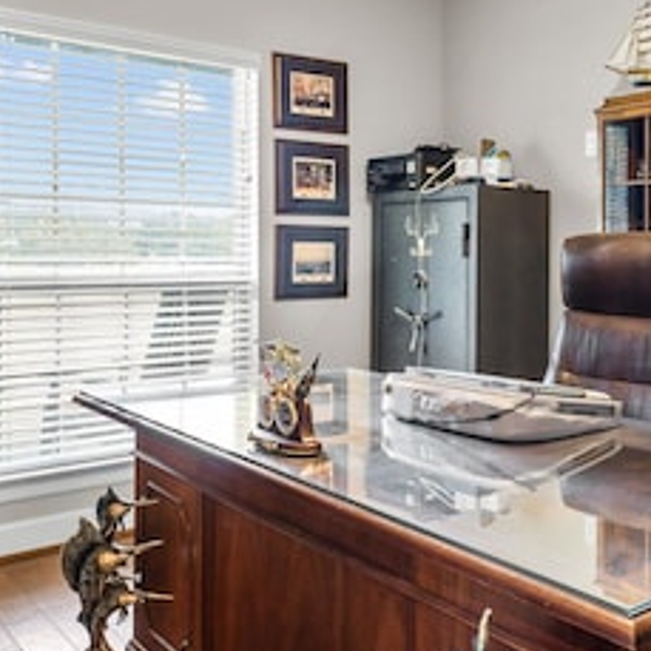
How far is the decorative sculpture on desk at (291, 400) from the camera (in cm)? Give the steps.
Endpoints: (286, 343), (286, 457)
Physical size: about 22.6 cm
Size in pixels = 457 - 343 = 114 px
Focal length: about 850 px
Distance from the camera = focal length * physical size / size in pixels = 850 * 22.6 / 114 = 168.5 cm
